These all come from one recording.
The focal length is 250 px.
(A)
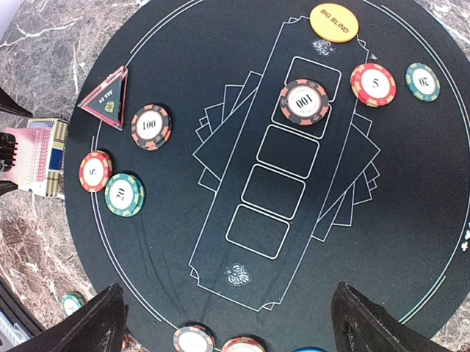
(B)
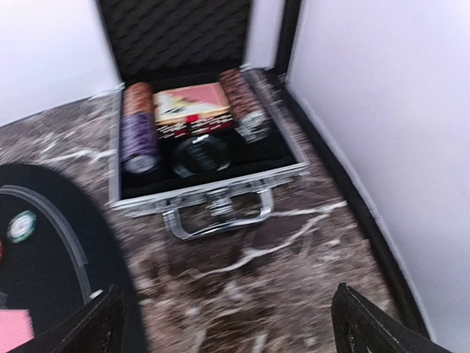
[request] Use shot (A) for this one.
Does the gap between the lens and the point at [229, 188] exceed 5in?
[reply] Yes.
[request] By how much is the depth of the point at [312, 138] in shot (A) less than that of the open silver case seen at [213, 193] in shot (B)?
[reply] 1.7in.
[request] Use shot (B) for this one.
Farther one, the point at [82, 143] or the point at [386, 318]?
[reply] The point at [82, 143].
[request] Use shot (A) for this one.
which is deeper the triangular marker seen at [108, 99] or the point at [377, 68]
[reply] The triangular marker seen at [108, 99].
